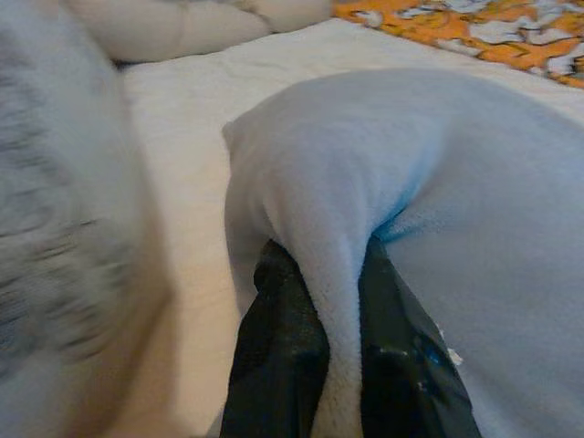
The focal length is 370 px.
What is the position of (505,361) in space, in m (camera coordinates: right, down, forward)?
(0.045, 0.030, 0.080)

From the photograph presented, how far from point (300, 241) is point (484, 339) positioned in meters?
0.05

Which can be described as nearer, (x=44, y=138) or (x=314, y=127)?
(x=314, y=127)

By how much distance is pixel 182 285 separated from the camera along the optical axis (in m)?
0.39

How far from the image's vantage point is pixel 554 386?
0.258 ft

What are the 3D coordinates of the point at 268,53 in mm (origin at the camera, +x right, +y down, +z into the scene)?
(-69, -418, 934)

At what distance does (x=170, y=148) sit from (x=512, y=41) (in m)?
0.77

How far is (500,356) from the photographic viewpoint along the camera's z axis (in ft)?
0.27

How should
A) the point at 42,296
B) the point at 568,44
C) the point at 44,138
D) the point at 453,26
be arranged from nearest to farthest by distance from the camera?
the point at 42,296
the point at 44,138
the point at 568,44
the point at 453,26

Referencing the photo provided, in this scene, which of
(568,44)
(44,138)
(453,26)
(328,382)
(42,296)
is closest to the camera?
(328,382)

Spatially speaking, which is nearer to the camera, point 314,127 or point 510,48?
point 314,127

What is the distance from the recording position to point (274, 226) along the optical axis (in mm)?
77

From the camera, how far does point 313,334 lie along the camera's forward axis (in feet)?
0.20

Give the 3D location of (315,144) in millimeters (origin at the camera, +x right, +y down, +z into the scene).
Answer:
(4, -17, 85)

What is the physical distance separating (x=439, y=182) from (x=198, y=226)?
383 mm

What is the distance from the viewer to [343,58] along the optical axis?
2.858 ft

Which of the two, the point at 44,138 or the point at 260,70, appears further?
the point at 260,70

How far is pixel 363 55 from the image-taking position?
87.5 cm

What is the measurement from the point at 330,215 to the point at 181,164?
540 mm

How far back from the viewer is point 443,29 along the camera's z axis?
0.93 m

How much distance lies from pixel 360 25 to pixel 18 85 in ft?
3.19

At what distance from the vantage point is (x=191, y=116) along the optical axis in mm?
704

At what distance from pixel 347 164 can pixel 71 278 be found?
0.20 metres
